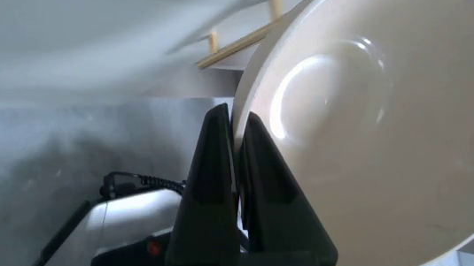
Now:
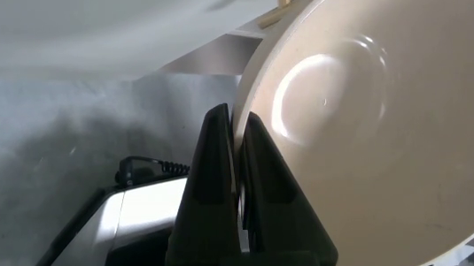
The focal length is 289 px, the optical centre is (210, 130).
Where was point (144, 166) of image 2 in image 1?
[128, 182]
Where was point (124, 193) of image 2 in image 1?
[107, 204]
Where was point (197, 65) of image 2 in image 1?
[176, 90]
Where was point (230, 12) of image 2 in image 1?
[183, 55]
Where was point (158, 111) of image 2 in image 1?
[140, 132]
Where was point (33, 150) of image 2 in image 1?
[25, 170]
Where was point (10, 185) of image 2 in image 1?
[3, 201]
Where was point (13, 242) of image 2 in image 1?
[5, 255]
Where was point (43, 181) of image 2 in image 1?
[34, 198]
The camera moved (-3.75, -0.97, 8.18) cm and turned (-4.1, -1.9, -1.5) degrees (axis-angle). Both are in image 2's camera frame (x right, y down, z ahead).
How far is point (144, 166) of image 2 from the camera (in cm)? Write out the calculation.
Match in image 1: (128, 182)
Lens distortion: small
Corrected for the turn = (128, 182) rotated by (4.1, 1.9, 1.5) degrees = (138, 159)
Disparity in y = 159 - 166 = -7 px, too small to triangulate
Depth by eye: about 54.8 cm
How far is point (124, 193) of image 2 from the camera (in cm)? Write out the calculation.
Match in image 1: (107, 204)
Lens distortion: small
Corrected for the turn = (107, 204) rotated by (4.1, 1.9, 1.5) degrees = (118, 179)
Disparity in y = 179 - 193 = -14 px
Pixels from centre = 179 - 130 = 49 px
Depth = (focal length * move down - pixels from centre * move ahead) / disparity = (289 * (-0.97) - 49 * 8.18) / (-14) = (-280.33 - 400.82) / (-14) = -681.15 / (-14) = 48.7 cm
